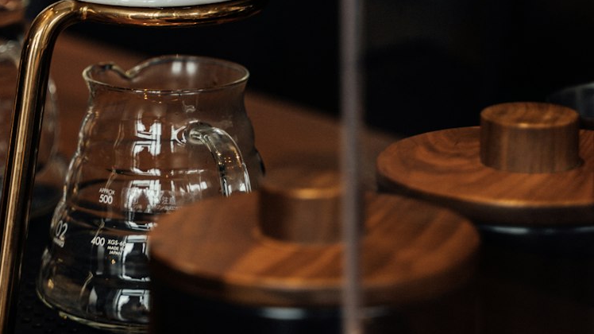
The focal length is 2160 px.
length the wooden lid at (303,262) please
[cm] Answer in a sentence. The estimate for the length of the wooden lid at (303,262) is 11.1 centimeters.
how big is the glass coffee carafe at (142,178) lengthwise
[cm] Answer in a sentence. End to end, the glass coffee carafe at (142,178) spans about 12.6 centimeters.
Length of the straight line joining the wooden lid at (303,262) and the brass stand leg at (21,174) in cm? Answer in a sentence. distance from the wooden lid at (303,262) to the brass stand leg at (21,174) is roughly 21.7 centimeters
